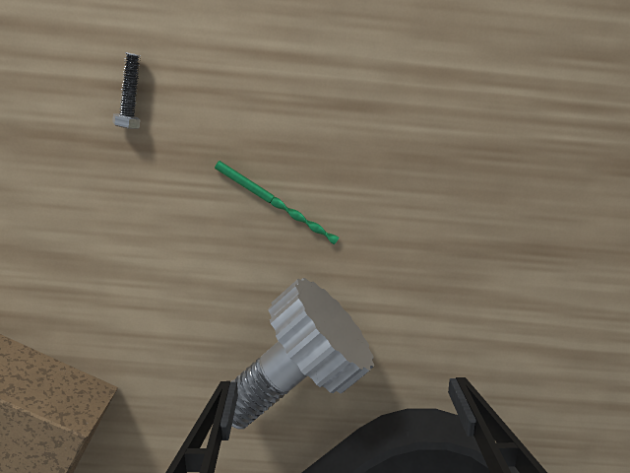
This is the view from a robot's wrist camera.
Q1. How far left or right should I steer the arm to line up with the bolt at 128,95? Answer in a sentence.
A1. Compared with the fingertips, the bolt at 128,95 sits off to the side by 80 mm left.

Q2. In the picture from the camera on the wrist, what's the up/down difference between the point at 586,397 and the gripper's direction line? Answer in a sentence.
A2. On the wrist cam picture, the point at 586,397 is away from where the fingers aim, vertically, by 65 mm down.

Q3. State the lateral offset of the bolt at 308,344 with respect to the gripper tips. Answer in a sentence.
A3. In the left-right direction, the bolt at 308,344 is displaced from the claw by 11 mm left.

